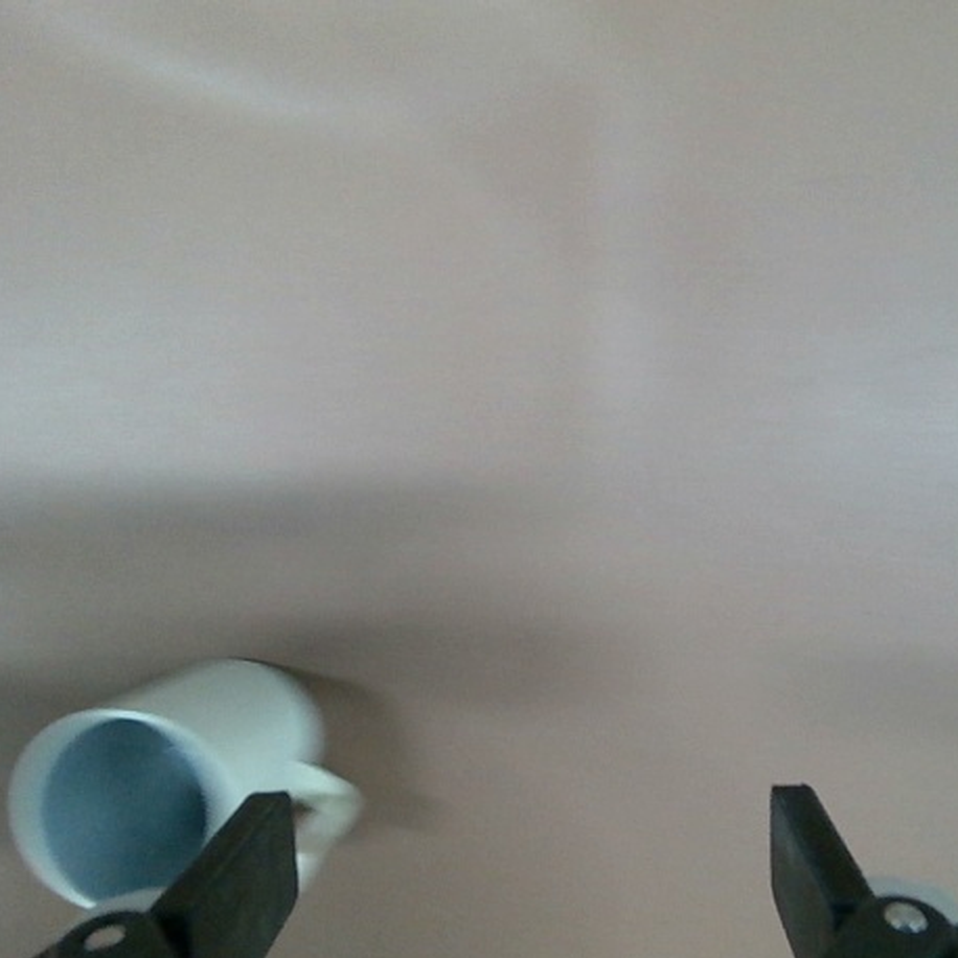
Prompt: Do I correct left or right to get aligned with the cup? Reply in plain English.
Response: Pretty sure it's left.

